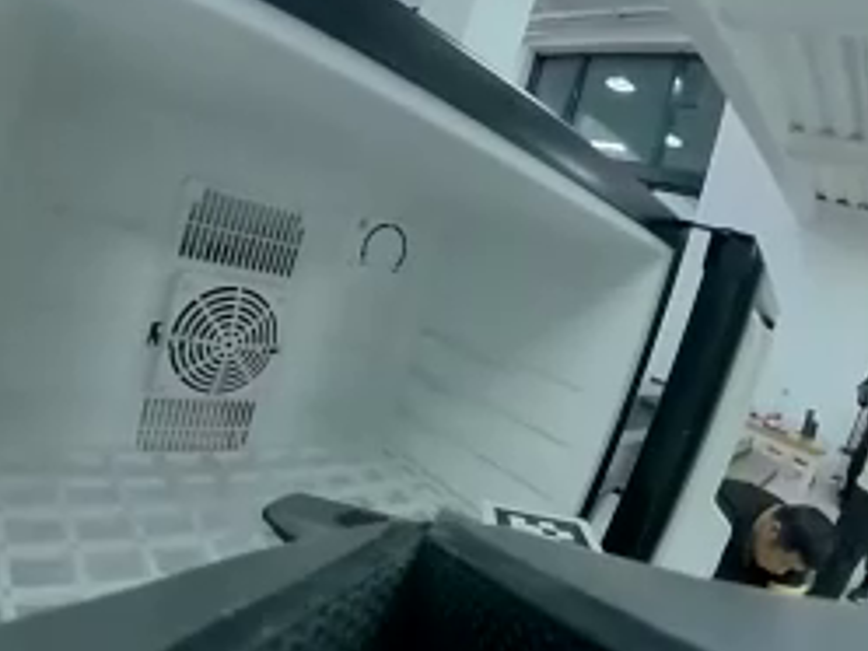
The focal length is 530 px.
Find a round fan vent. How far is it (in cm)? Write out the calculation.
Position in the image: (225, 327)
Edge pixels: (181, 380), (262, 298)
Size in the image = sqrt((262 - 181)^2 + (380 - 298)^2) = 115 px
Real size: about 8.3 cm
Depth = focal length * real size / size in the image = 530 * 8.3 / 115 = 38.3 cm
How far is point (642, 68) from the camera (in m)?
5.110
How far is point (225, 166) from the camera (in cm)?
33.6
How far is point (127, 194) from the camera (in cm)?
29.6
